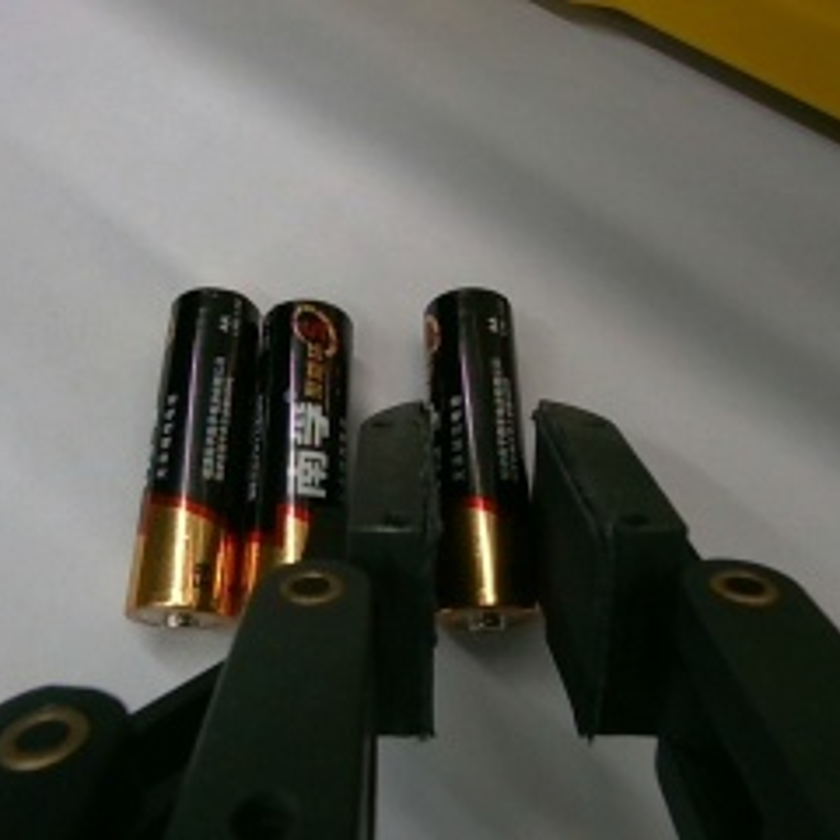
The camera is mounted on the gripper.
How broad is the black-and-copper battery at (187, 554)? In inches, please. 0.5
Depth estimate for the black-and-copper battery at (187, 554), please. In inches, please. 3.9
